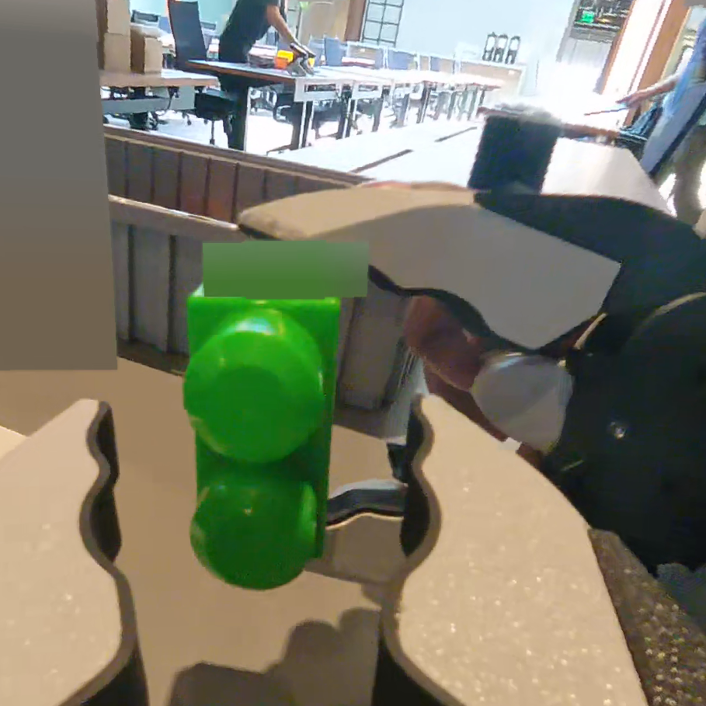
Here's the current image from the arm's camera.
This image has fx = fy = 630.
the point at (594,536)-the point at (276,685) closer to camera = the point at (594,536)
sensor-to-point at (227,558) distance = 12.6 centimeters
direct distance the point at (528,279)–the point at (276,685) = 16.4 centimeters
